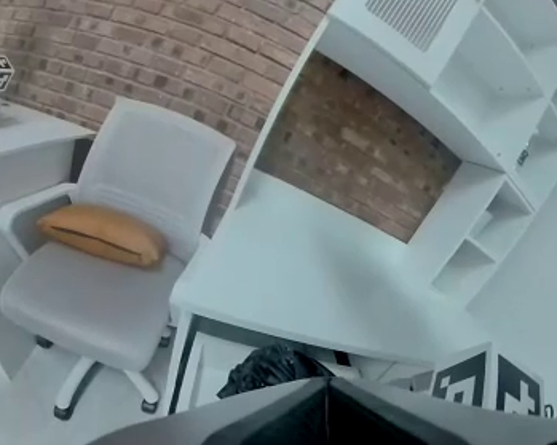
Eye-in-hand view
Q1. Give a pixel on a white desk, and its distance along the optical axis in meters.
A1. (294, 283), 0.424m

Q2. How far is the spot at pixel (297, 104) to the spot at pixel (126, 196), in meters?
A2. 0.627m or so.

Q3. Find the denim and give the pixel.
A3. I can't find the denim in this picture.

